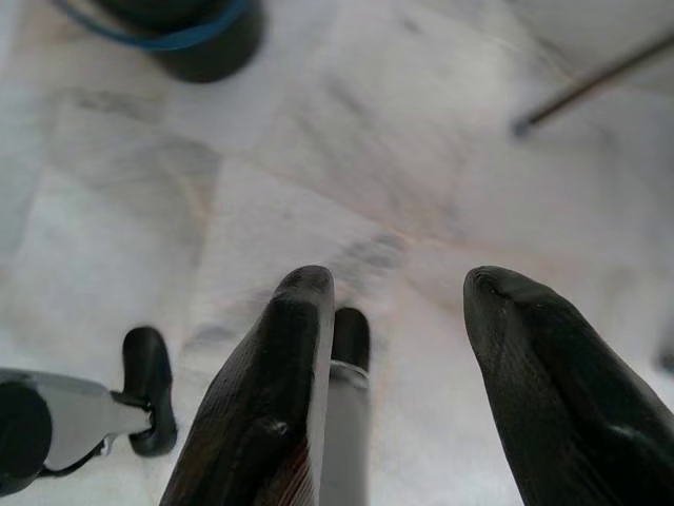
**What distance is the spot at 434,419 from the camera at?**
25.6in

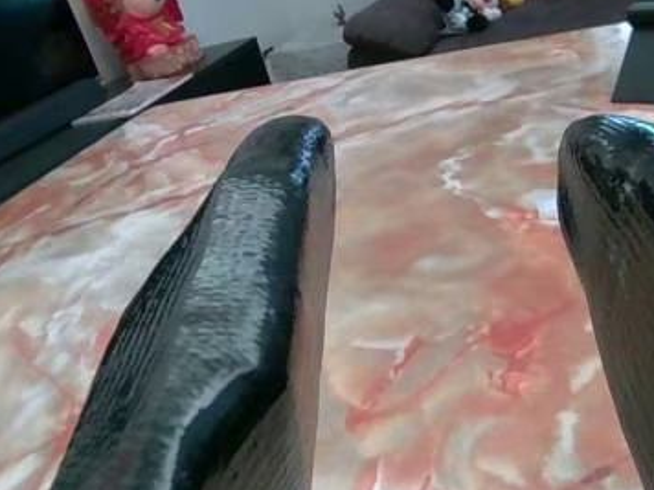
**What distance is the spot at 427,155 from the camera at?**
23.2in

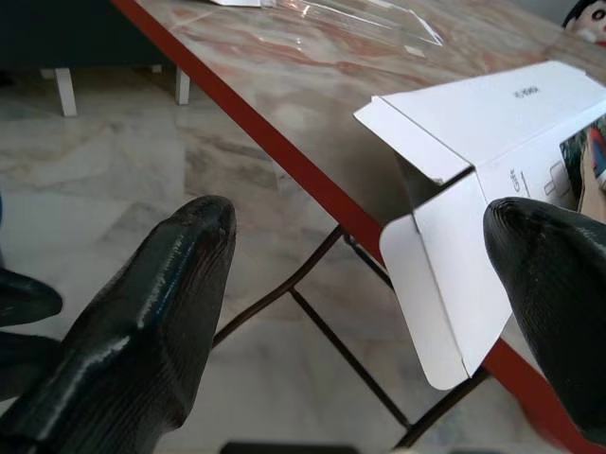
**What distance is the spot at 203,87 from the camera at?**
9.3in

